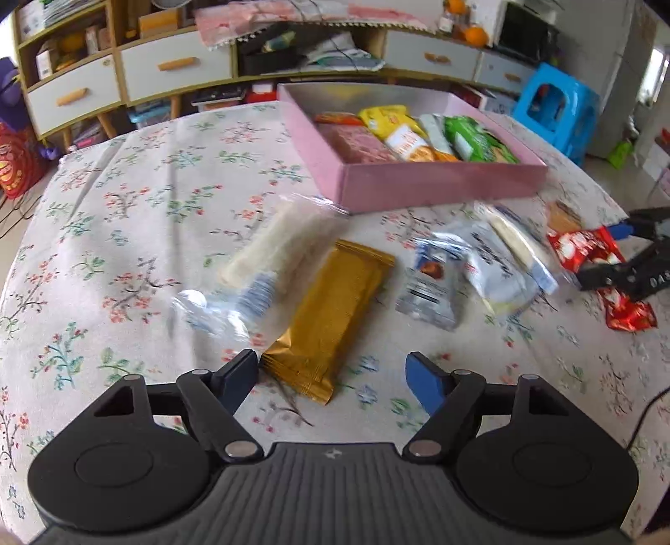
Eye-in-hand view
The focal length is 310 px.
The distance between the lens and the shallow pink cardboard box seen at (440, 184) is 9 inches.
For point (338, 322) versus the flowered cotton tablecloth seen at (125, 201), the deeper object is the flowered cotton tablecloth seen at (125, 201).
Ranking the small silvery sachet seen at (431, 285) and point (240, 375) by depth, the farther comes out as the small silvery sachet seen at (431, 285).
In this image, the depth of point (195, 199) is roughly 9 inches.
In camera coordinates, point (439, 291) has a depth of 7 inches.
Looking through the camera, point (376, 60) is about 36 inches away.
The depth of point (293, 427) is 5 inches.
